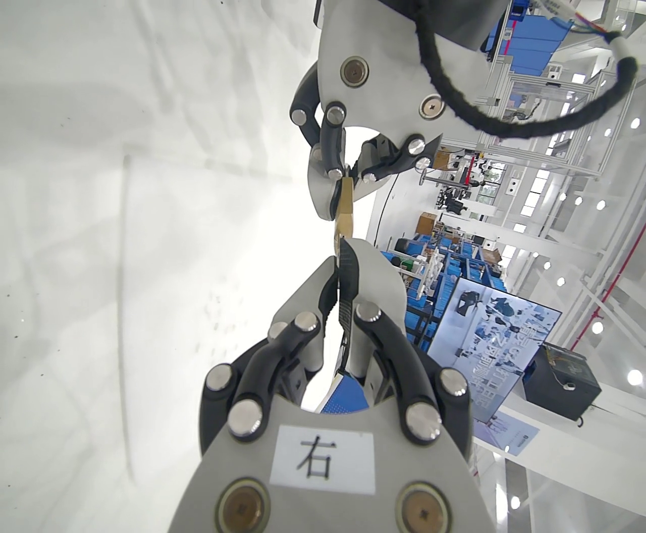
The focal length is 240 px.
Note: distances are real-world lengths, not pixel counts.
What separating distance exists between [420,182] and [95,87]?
452.8cm

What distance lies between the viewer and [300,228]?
28.8 cm

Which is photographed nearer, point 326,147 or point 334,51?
point 334,51

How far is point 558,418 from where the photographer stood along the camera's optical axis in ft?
7.12

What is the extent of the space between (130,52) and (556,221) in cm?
682.6

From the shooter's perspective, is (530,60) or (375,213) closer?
(375,213)

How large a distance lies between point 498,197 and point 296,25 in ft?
21.50

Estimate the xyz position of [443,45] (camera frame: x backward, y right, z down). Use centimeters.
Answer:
(-8.6, 4.4, -7.7)

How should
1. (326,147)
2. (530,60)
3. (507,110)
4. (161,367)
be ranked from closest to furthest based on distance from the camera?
(326,147) < (161,367) < (507,110) < (530,60)

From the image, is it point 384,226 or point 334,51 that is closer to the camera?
point 334,51

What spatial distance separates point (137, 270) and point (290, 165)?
15.8cm

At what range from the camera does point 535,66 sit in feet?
11.33

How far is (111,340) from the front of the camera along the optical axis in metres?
0.15

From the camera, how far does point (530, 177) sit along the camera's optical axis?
4.95 metres

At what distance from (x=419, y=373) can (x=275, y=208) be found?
8.02 inches

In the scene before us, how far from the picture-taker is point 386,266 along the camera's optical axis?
0.347 feet

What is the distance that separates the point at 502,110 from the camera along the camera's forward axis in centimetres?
231.4

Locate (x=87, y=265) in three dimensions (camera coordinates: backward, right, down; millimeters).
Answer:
(-127, -135, 7)

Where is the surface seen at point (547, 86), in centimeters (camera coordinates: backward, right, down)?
(-207.7, 207.5, -154.5)

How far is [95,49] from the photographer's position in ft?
0.32

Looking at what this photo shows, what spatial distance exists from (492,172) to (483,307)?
480.3 cm

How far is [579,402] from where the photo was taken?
7.426 ft

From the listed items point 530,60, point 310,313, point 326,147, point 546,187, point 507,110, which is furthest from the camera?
point 546,187
